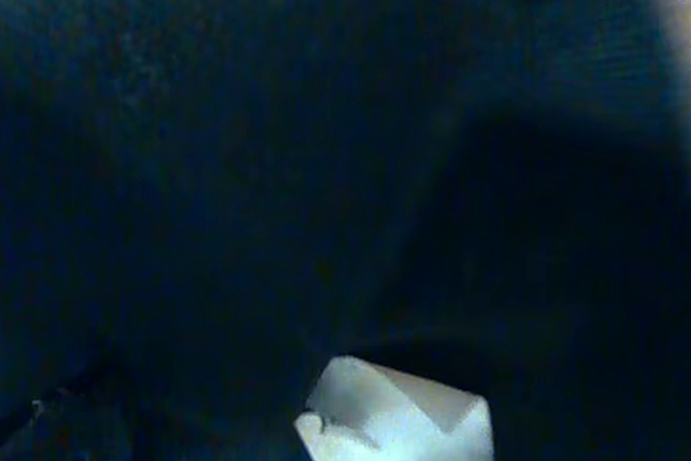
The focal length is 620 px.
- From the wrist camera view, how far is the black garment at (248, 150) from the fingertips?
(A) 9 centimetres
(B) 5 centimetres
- B
